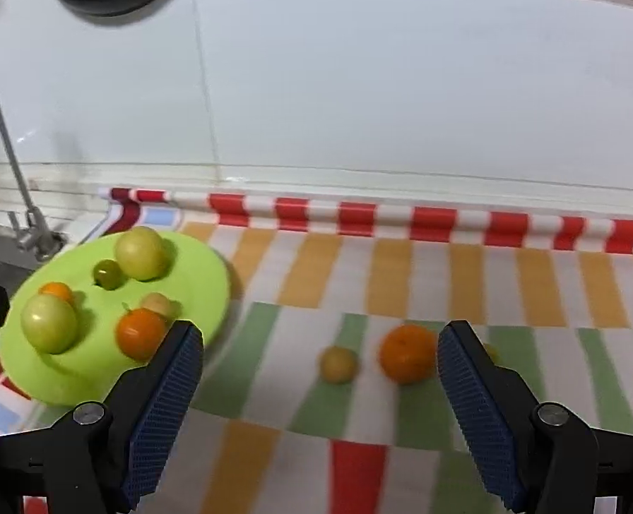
Question: Locate a small yellow-green fruit with one point. Not visible? Then just say "skip".
Answer: (339, 364)

Question: Where in the image do you see a lime green plate, and how far from the camera (in inches)? Not visible? Then just say "skip".
Answer: (201, 282), 14.7 inches

